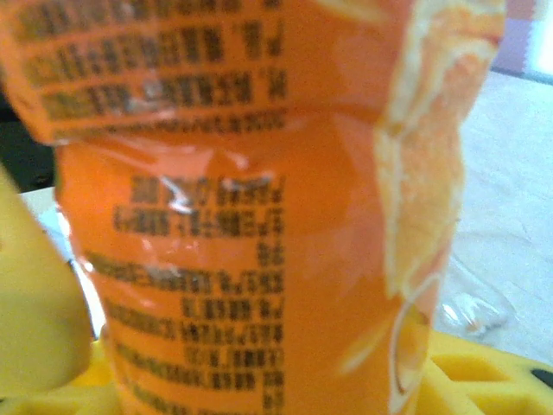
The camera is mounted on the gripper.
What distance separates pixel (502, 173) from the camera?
45.7cm.
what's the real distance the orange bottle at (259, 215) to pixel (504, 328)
38.8cm.
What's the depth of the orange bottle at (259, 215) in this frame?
4.8cm.
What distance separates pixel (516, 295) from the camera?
35.1cm.
